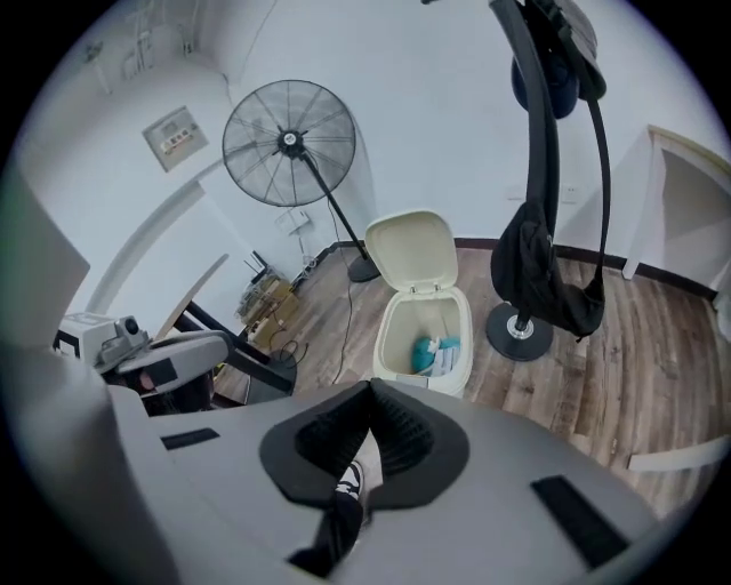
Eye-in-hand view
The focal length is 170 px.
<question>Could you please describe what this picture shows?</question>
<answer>A wide-angle view over a grey device with a black gripper shows a room with wood-look flooring, white walls, a black pedestal fan, an open cream bin, and a black stand with a bag and a cap hanging nearby.</answer>
<question>Relative to the camera, is the point at (417, 337) nearer than the point at (487, 206)? Return a boolean.</question>
<answer>true</answer>
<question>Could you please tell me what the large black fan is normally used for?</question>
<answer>It is normally used to move air around and keep people cool.</answer>
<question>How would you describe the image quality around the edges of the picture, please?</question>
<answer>Dark and distorted, as with a fisheye lens.</answer>
